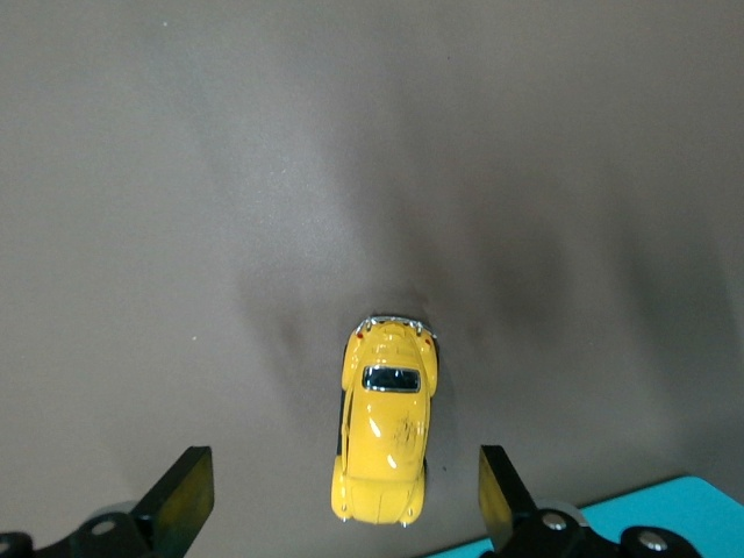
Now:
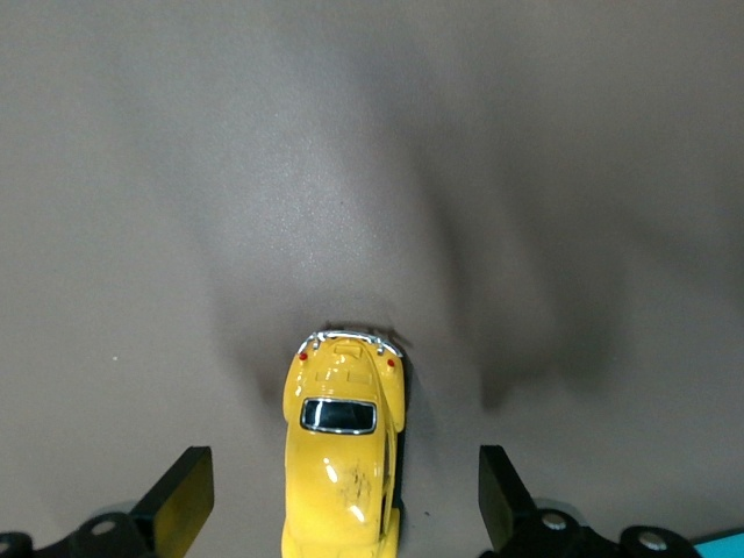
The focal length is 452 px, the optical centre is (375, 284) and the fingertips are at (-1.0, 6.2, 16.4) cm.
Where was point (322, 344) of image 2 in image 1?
[374, 327]
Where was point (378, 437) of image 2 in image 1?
[422, 393]
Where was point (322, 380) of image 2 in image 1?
[377, 353]
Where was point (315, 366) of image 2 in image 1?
[370, 343]
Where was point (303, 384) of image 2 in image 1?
[361, 355]
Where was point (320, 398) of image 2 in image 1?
[376, 365]
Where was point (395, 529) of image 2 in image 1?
[422, 478]
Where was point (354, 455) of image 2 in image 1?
[405, 408]
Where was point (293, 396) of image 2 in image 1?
[352, 365]
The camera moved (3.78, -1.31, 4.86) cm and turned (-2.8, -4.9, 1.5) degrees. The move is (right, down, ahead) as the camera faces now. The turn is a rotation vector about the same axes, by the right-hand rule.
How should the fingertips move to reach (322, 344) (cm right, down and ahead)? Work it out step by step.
Same point in image 1: (374, 327)
Lens distortion: small
Corrected for the turn = (374, 327) rotated by (2.8, 4.9, -1.5) degrees = (414, 304)
Parallax in x = 414 − 322 = 92 px
Pixels from centre = 414 − 375 = 39 px
Depth = (focal length × move right − pixels from centre × move ahead) ÷ parallax = (452 × 3.78 − 39 × 4.86) ÷ 92 = (1708.56 − 189.54) ÷ 92 = 1519.02 ÷ 92 = 16.5 cm
Right of the camera = (x − centre x) × depth ÷ focal length = (322 − 375) × 16.5 ÷ 452 = -1.9 cm
Down from the camera = (y − centre y) × depth ÷ focal length = (344 − 284) × 16.5 ÷ 452 = 2.2 cm
Offset = (right, down, depth) − fingertips = (-1.9, 2.2, 16.5) − (-1.0, 6.2, 16.4) = (-0.9, -4.0, 0.1) cm
If I closed now, would that point be between the fingertips? no
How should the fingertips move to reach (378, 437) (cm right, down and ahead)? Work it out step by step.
Same point in image 1: (422, 393)
Lens distortion: small
Corrected for the turn = (422, 393) rotated by (2.8, 4.9, -1.5) degrees = (463, 369)
Parallax in x = 463 − 378 = 85 px
Pixels from centre = 463 − 375 = 88 px
Depth = (focal length × move right − pixels from centre × move ahead) ÷ parallax = (452 × 3.78 − 88 × 4.86) ÷ 85 = (1708.56 − 427.68) ÷ 85 = 1280.88 ÷ 85 = 15.1 cm
Right of the camera = (x − centre x) × depth ÷ focal length = (378 − 375) × 15.1 ÷ 452 = 0.1 cm
Down from the camera = (y − centre y) × depth ÷ focal length = (437 − 284) × 15.1 ÷ 452 = 5.1 cm
Offset = (right, down, depth) − fingertips = (0.1, 5.1, 15.1) − (-1.0, 6.2, 16.4) = (1.1, -1.1, -1.3) cm
If I closed now, would that point be between the fingertips? maybe
